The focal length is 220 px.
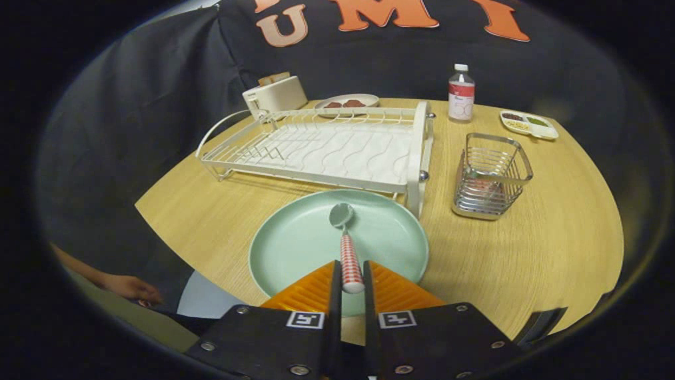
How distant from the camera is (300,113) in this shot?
0.487 meters

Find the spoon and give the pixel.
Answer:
[345,234]

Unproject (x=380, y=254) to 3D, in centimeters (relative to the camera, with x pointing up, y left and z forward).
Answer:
(-8.2, -4.7, 22.9)

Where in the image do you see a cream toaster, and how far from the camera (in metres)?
(275,94), 0.592 metres

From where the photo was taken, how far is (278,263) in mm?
242

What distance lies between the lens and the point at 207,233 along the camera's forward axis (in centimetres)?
35.0

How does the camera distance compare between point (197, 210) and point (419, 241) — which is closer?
point (419, 241)

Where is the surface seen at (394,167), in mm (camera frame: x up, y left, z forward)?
(44, -97, 364)

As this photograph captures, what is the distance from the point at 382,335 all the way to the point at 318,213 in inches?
9.33

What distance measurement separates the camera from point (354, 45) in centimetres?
57.8

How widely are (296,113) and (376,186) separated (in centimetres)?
35.8

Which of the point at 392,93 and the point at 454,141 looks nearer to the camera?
the point at 454,141

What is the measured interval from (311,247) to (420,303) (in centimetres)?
18.6

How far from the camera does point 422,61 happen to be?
0.526 metres

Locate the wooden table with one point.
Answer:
[547,255]

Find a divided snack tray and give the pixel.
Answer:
(529, 123)

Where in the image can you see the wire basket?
(490, 185)

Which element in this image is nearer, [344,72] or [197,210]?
[197,210]

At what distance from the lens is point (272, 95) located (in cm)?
58.3

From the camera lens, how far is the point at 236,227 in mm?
345

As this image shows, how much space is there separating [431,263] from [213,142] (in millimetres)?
806

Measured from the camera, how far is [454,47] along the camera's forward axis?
0.439 metres

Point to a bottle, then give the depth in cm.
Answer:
[462,93], 37.1 cm
